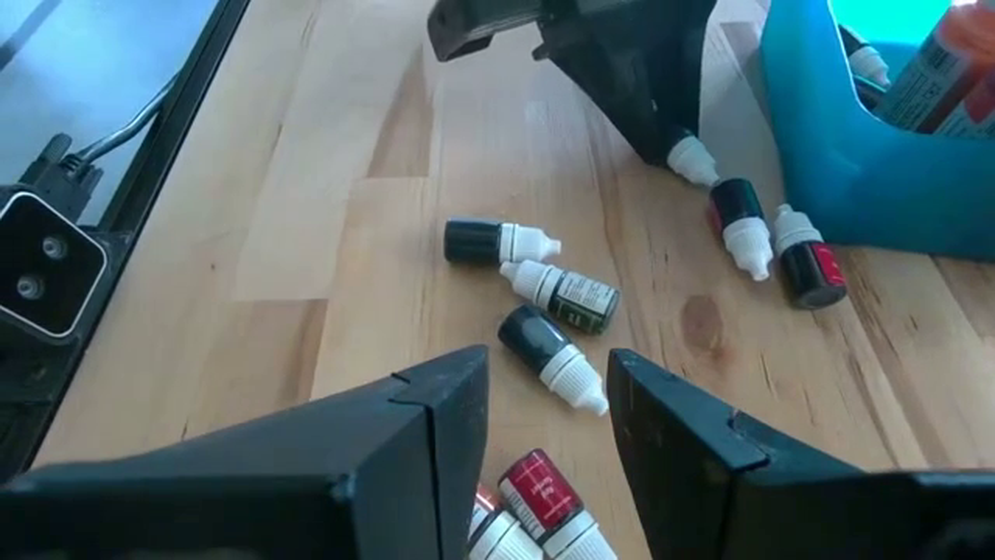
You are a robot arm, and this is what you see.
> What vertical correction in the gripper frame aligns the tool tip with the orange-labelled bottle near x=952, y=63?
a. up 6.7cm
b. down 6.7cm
a. up 6.7cm
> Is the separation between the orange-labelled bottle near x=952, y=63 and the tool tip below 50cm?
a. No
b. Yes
b. Yes
